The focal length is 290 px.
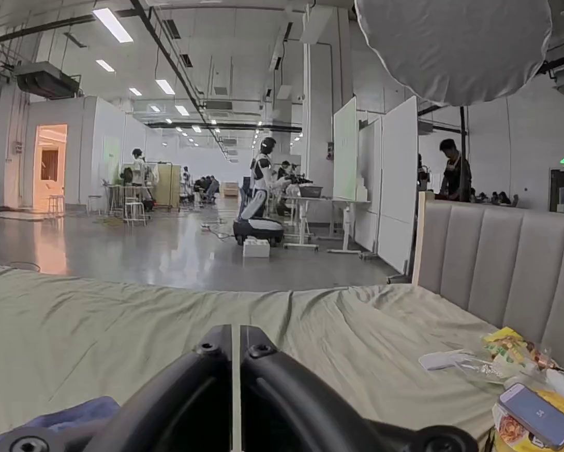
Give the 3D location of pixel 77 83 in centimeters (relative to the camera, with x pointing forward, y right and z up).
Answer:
(560.7, -511.4, 359.7)

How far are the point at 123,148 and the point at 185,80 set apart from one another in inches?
99.31

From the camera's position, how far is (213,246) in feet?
13.40

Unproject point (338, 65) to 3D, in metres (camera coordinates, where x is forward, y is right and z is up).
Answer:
(5.896, 1.361, 3.540)

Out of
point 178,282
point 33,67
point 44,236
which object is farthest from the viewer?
point 33,67

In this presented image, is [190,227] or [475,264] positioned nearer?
[475,264]

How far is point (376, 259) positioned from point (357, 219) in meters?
0.85

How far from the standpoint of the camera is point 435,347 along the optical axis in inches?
25.82

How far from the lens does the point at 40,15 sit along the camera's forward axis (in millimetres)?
3701

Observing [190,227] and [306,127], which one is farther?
[306,127]

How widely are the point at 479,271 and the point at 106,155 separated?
7715 millimetres

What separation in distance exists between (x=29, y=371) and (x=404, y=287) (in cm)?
122.5

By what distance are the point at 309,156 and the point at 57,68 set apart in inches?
254.62

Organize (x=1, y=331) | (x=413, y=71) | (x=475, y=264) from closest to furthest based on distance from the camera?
(x=1, y=331) < (x=475, y=264) < (x=413, y=71)

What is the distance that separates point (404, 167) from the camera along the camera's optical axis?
2.83m

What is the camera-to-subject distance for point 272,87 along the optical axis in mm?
7418

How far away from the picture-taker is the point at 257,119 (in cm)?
756.9

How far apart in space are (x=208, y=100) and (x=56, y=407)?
26.962ft

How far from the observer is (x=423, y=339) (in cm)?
70.6

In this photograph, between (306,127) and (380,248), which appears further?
(306,127)

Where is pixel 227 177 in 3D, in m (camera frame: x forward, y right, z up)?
(7.379, -1.392, 1.255)

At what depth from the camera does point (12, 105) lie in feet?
15.30

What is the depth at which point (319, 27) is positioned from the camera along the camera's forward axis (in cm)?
396.3
